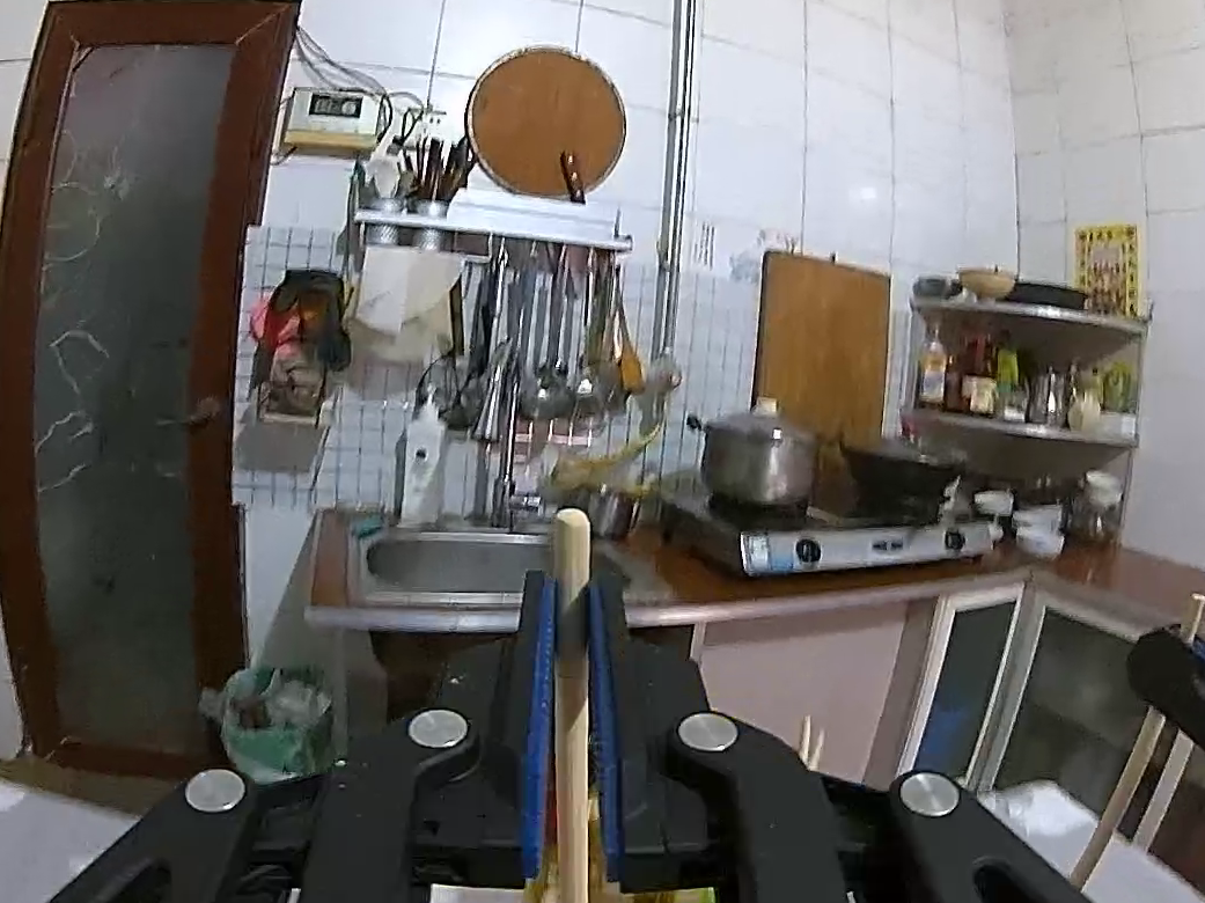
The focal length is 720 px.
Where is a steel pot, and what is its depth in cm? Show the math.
Position in the image: (758, 455)
Edges: (702, 470), (816, 444)
Size in the image = √((816 − 702)² + (470 − 444)²) = 117 px
Real size ≈ 23.4 cm
Depth = focal length × real size ÷ size in the image = 720 × 23.4 ÷ 117 = 144.0 cm
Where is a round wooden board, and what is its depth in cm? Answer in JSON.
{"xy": [534, 104], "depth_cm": 150.1}
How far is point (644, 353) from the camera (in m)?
1.634
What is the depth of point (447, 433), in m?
1.501
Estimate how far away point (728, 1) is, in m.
1.640
